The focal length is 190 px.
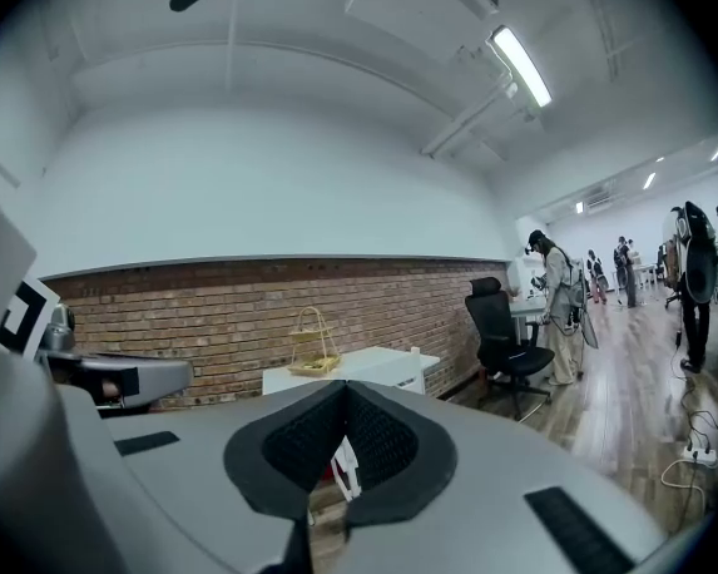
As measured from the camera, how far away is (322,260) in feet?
4.35

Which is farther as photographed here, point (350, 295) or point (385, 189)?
point (385, 189)

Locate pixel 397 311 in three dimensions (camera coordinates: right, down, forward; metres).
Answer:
(0.320, 0.199, 1.542)

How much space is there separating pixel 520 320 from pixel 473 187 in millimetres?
2166

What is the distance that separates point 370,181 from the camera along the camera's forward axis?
151.6 centimetres

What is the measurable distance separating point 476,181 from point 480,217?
0.80m

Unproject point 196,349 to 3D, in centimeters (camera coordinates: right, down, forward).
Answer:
(-93.8, 35.8, 85.2)

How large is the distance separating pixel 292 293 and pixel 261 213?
21.65 inches

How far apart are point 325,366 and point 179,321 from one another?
90.2cm

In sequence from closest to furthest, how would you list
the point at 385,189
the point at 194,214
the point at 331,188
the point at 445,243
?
the point at 194,214 → the point at 331,188 → the point at 385,189 → the point at 445,243

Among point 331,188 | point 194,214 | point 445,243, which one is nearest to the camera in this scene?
point 194,214

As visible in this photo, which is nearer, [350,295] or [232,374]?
[232,374]

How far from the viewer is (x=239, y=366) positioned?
951 millimetres

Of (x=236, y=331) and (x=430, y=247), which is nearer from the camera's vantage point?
(x=236, y=331)

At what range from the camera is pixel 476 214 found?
230.4 centimetres

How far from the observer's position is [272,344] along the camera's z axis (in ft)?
3.50

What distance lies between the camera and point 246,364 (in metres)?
0.97

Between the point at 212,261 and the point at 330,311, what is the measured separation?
2.658ft

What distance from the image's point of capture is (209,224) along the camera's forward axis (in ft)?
2.97

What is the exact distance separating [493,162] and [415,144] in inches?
65.32

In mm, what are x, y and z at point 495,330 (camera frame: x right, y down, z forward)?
(1250, 385, 1526)

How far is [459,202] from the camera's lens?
213.6cm

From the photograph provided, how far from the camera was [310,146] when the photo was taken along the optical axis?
4.301 feet
